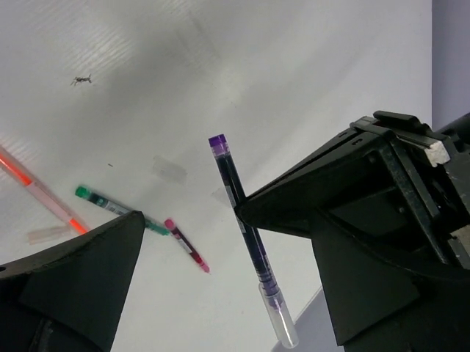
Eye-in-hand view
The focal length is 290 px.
To the gripper's fingertips, which is closer: the red pen at 170,224 or the blue pen at 276,307? blue pen
Need to move the gripper toward the green pen at 84,192 — which way sideways should it go? left
vertically in the picture, does the green pen at 84,192 go down or up to reach the blue pen at 276,307? down
If the gripper were moved 4.3 centimetres forward, would its fingertips pass beyond the green pen at 84,192? Yes or no? no
